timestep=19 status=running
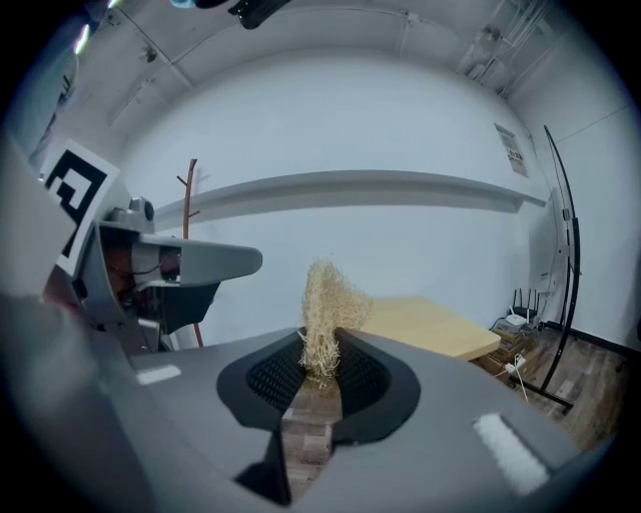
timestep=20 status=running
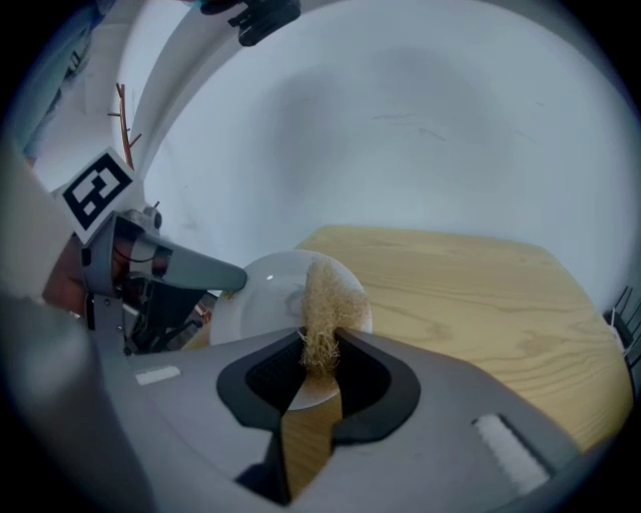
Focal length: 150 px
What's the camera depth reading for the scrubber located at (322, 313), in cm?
10.2 centimetres
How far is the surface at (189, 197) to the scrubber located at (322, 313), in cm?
90.3 centimetres
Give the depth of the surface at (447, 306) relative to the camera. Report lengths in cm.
13.8 centimetres
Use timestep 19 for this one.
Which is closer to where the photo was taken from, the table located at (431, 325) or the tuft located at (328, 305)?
the tuft
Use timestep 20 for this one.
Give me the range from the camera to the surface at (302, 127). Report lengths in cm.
27.1 centimetres
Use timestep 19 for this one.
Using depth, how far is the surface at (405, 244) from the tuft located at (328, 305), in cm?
89.1 centimetres
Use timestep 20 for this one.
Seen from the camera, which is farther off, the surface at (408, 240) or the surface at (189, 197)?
the surface at (189, 197)
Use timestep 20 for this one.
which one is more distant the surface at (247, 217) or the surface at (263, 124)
the surface at (247, 217)
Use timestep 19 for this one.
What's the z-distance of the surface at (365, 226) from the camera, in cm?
86.7 centimetres
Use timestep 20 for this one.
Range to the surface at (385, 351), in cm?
6.7 centimetres
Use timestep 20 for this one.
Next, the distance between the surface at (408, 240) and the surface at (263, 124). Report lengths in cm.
43.1 centimetres
